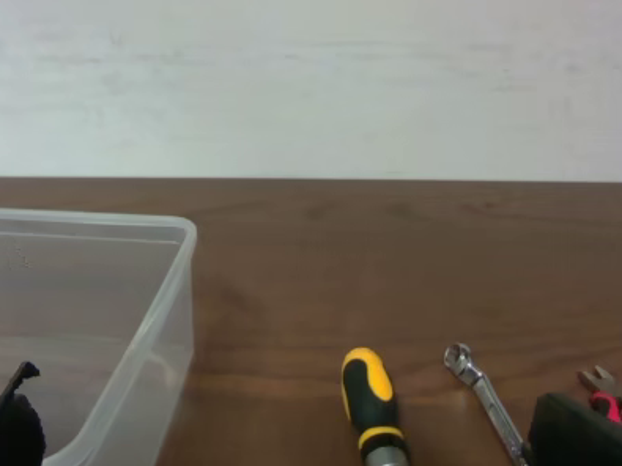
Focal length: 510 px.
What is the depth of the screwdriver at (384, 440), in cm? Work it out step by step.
Physical size ~ 2.4 cm
Edge pixels: (357, 446), (402, 437)
Apparent size = sqrt((402 - 357)**2 + (446 - 437)**2) = 46 px
Depth = focal length * physical size / apparent size = 510 * 2.4 / 46 = 26.6 cm
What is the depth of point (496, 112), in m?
0.56
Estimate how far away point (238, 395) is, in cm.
32.4
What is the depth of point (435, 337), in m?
0.37
